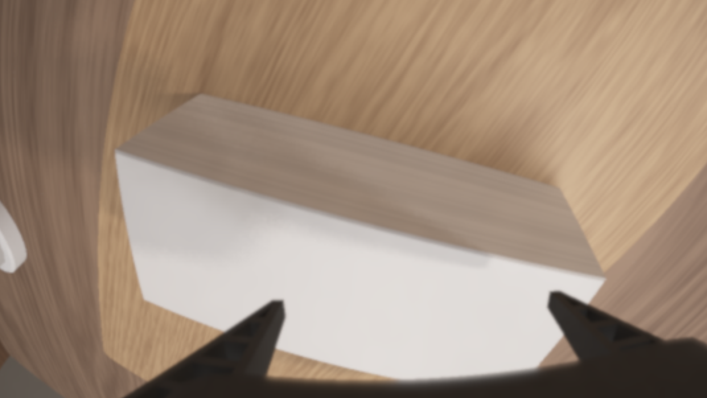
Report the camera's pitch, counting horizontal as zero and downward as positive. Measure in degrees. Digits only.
57
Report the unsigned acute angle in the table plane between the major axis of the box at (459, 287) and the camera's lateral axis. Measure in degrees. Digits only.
11
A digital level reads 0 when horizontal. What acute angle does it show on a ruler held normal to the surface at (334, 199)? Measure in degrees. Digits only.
0
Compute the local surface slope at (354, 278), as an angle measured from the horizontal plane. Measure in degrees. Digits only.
0
